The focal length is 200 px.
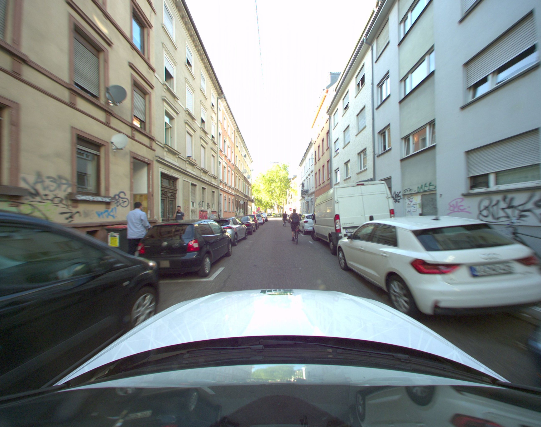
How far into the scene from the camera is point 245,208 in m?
40.6

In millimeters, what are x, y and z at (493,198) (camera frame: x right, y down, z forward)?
(5889, -363, 5444)

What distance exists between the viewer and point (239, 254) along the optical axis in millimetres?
7673

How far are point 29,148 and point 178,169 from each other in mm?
7438

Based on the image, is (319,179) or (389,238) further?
(319,179)

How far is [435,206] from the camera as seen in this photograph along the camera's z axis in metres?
7.50

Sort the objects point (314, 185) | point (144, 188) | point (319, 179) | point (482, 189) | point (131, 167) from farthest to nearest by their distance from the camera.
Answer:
point (314, 185) > point (319, 179) > point (144, 188) > point (131, 167) > point (482, 189)

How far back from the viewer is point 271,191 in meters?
75.5

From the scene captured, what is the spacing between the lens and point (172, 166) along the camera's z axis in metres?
11.6

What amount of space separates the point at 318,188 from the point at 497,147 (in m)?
22.1

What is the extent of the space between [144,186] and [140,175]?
577mm

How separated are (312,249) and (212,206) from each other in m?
13.9

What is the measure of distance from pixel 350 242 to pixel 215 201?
17410 mm

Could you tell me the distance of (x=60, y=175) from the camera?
5720 mm

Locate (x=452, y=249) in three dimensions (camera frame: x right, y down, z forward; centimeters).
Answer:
(233, 48, 265)

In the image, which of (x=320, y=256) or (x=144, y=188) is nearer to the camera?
(x=320, y=256)

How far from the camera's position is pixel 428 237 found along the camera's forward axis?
9.54 feet

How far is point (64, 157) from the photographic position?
583 cm

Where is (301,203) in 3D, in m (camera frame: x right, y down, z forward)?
(6.18, -1.93, 45.91)

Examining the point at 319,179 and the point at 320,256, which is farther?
the point at 319,179

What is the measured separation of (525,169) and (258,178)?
7314 centimetres

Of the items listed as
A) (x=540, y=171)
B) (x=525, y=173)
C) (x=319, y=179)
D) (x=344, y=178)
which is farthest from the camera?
(x=319, y=179)

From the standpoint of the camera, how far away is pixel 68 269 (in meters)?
2.03
